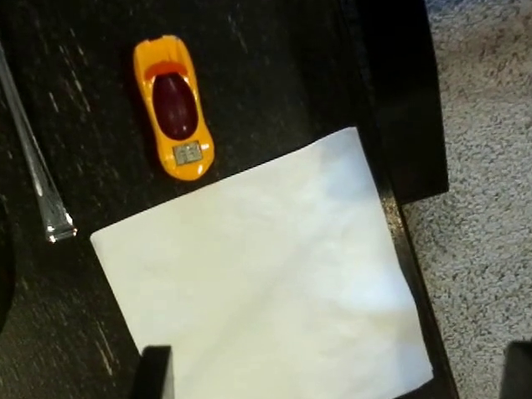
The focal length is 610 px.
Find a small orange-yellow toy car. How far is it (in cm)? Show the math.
Pixel: (184, 134)
Endpoints: (156, 39), (194, 179)
Apparent size = √((194 - 156)² + (179 - 39)²) = 145 px
Actual size ≈ 7.3 cm
Distance = focal length × actual size / apparent size = 610 × 7.3 / 145 = 30.7 cm
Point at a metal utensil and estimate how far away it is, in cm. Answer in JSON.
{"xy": [18, 121], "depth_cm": 32.2}
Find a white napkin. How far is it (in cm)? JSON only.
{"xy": [271, 304], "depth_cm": 36.5}
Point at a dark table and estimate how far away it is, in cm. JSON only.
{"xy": [263, 38], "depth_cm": 33.8}
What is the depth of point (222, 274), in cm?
35.7
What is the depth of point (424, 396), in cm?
39.1
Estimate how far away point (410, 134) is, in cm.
63.3
